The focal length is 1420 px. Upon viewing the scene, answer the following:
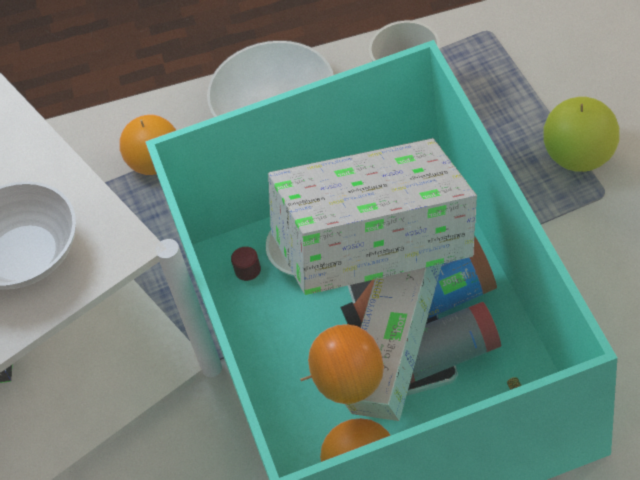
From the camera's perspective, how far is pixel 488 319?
52.32 inches

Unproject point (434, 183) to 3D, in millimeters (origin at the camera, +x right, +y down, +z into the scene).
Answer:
(102, -50, 1267)

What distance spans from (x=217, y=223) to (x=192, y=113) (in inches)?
7.34

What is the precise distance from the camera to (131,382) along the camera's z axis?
4.613 feet

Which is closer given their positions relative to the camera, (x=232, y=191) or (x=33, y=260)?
(x=33, y=260)

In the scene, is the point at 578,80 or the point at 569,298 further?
the point at 578,80

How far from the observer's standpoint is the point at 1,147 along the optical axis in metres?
1.35

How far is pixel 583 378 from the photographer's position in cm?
117.0

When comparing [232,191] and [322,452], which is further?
[232,191]

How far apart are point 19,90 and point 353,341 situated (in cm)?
164.6

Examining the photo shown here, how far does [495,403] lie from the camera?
45.40 inches

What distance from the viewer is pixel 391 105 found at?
1442mm

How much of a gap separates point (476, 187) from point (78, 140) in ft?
1.58

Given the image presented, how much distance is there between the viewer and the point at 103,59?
2.72 meters

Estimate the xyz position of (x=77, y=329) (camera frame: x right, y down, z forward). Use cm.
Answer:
(-24.8, 9.1, 145.3)

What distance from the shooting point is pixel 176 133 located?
137.3cm

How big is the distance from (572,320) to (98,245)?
422mm

